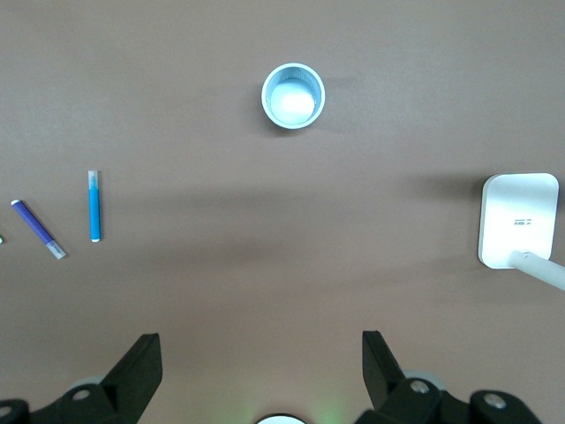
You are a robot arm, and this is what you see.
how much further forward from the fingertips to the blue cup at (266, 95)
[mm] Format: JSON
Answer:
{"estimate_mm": 372}
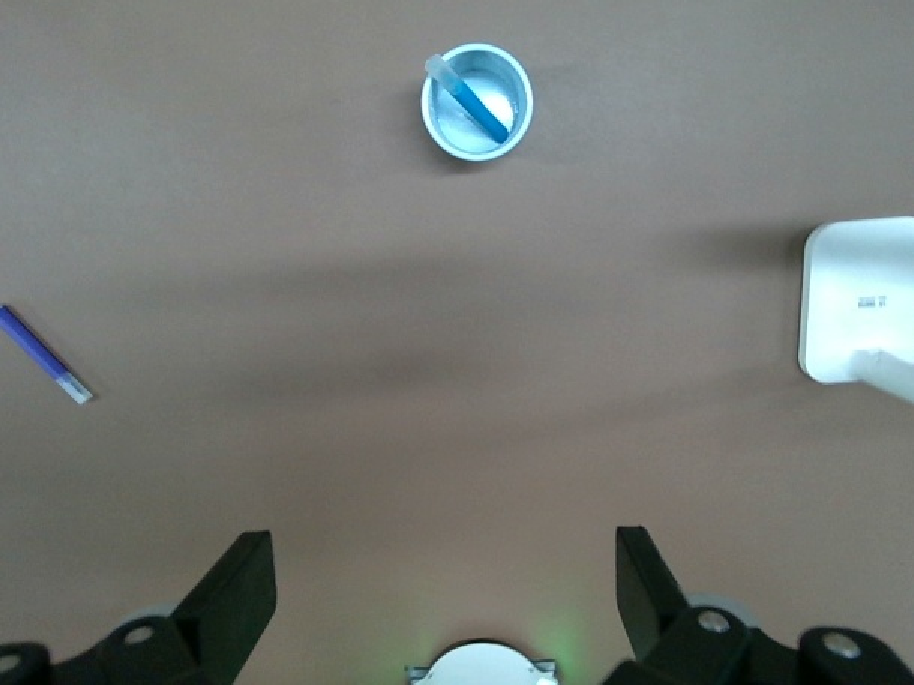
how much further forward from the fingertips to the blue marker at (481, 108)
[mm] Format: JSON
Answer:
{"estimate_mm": 370}
